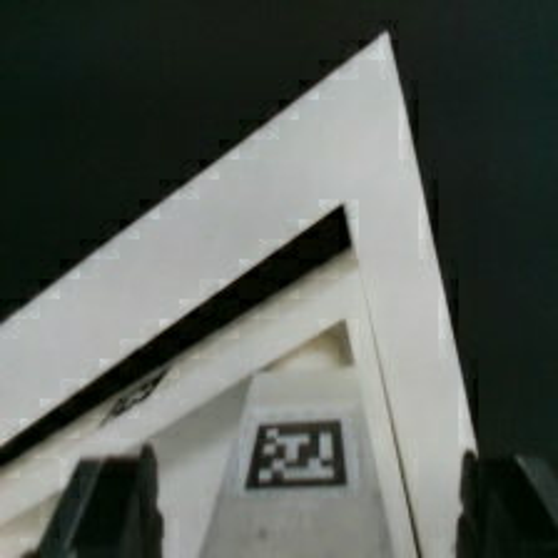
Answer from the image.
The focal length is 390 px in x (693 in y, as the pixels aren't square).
[request] How far is point (399,432) located from point (150,90)?
(a) 24 cm (b) 11 cm (c) 16 cm
[reply] b
[request] How far is point (6,38) located from point (257,412)?
(a) 7 cm (b) 13 cm
[reply] b
[request] How far is point (315,452) located from point (327,347)?
(a) 2 cm (b) 3 cm (c) 5 cm (d) 9 cm
[reply] c
